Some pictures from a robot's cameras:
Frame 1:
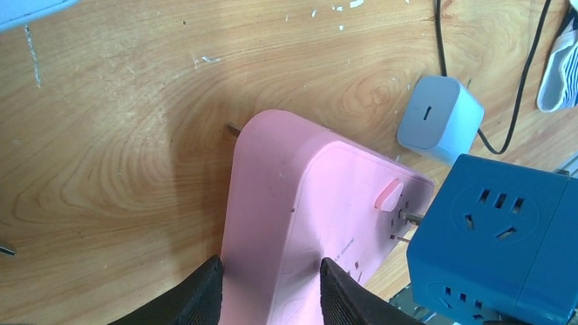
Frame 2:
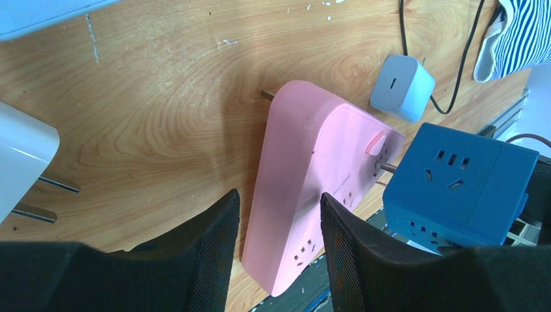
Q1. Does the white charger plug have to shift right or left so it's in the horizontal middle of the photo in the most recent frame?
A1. left

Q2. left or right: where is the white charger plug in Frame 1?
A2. right

